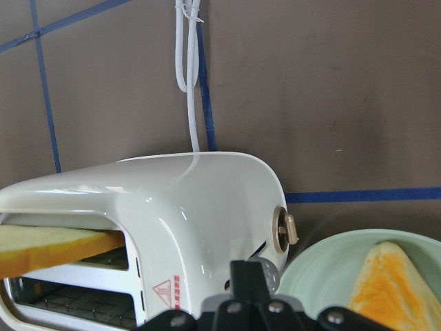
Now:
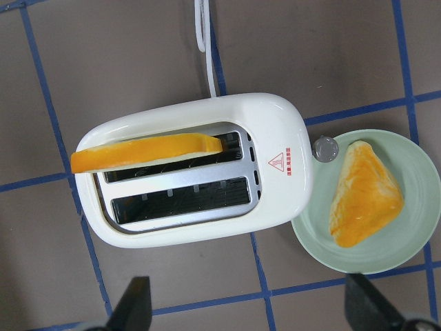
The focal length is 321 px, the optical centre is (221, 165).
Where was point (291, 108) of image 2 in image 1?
[191, 215]
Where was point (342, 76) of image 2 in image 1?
[377, 138]
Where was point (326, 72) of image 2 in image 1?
[352, 131]
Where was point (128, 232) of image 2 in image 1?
[19, 316]
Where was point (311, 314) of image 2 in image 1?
out of view
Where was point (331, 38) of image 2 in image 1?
[363, 80]
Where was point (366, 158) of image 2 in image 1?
[389, 278]
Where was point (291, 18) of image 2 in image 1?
[304, 50]
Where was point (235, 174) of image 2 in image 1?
[121, 286]
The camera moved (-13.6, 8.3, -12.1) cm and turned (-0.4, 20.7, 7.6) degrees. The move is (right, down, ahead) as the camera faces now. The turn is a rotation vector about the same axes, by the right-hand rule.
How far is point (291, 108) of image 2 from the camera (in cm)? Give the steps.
Same point in image 1: (191, 215)
Lens distortion: small
Without the rotation = (191, 215) rotated by (0.4, -20.7, -7.6) degrees = (73, 230)
Parallax in x = 73 - 291 = -218 px
Pixels from centre = 73 - 221 = -148 px
Depth = (focal length × move right - pixels from centre × move ahead) / parallax = (321 × (-13.6) - (-148) × (-12.1)) / (-218) = (-4365.6 - 1790.8) / (-218) = -6156.4 / (-218) = 28.2 cm
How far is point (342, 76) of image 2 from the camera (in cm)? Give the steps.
Same point in image 1: (377, 138)
Lens distortion: small
Without the rotation = (377, 138) rotated by (0.4, -20.7, -7.6) degrees = (246, 127)
Parallax in x = 246 - 342 = -96 px
Pixels from centre = 246 - 221 = 25 px
Depth = (focal length × move right - pixels from centre × move ahead) / parallax = (321 × (-13.6) - 25 × (-12.1)) / (-96) = (-4365.6 - (-302.5)) / (-96) = -4063.1 / (-96) = 42.3 cm
